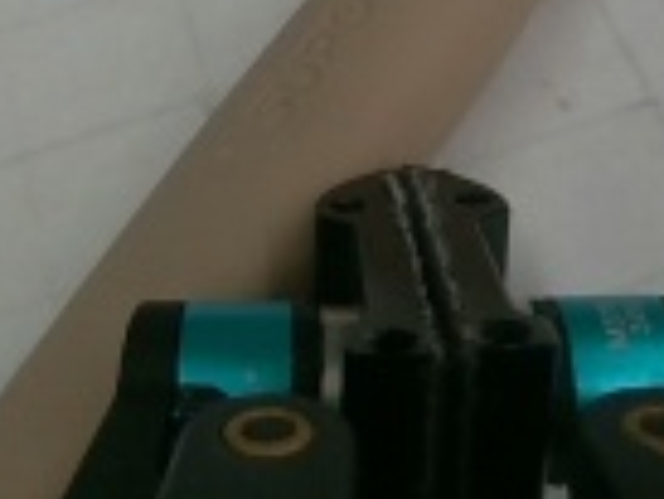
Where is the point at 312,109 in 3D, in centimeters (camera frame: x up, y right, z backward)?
(1.3, -0.2, -10.0)

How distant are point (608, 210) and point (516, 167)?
0.035ft

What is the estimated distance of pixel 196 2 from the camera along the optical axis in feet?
0.427

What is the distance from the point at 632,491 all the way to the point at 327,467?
0.060ft

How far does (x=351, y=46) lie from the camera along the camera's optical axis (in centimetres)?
10.2

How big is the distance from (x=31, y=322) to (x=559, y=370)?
0.062 meters

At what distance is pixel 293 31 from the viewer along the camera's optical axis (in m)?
0.106

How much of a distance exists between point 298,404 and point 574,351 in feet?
0.071

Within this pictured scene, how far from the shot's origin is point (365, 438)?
2.90 inches

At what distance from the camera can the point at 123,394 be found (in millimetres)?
79

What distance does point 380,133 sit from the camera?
0.330 ft

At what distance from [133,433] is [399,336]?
0.066ft

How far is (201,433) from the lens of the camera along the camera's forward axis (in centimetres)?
6.8

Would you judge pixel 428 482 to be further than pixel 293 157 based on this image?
No

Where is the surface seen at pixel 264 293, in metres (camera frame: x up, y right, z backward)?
(-0.004, -0.006, -0.096)

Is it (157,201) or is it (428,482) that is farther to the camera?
(157,201)

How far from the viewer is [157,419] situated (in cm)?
7.7

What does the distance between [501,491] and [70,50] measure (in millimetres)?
81

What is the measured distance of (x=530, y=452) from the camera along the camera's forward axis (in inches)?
2.95

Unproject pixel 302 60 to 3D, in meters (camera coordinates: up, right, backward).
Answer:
(0.018, -0.003, -0.103)
